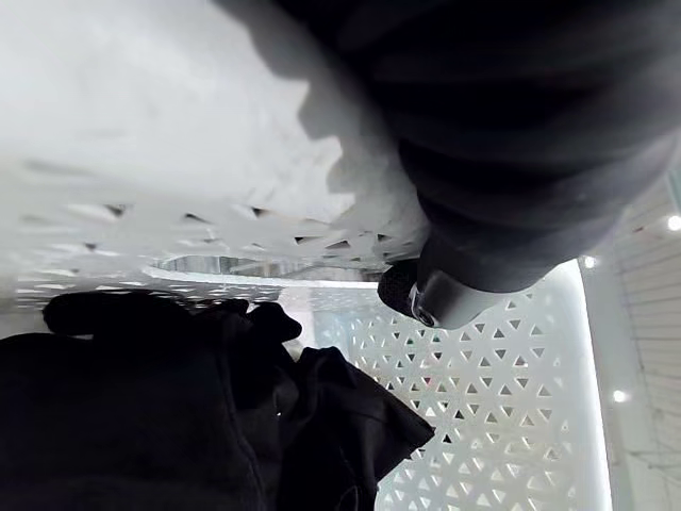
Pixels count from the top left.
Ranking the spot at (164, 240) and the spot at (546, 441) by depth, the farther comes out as the spot at (546, 441).
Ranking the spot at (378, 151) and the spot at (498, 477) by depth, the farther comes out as the spot at (498, 477).
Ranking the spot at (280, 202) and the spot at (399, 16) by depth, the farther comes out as the spot at (280, 202).
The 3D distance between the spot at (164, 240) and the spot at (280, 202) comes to 0.03 m.
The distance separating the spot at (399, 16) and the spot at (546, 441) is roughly 0.21 m.
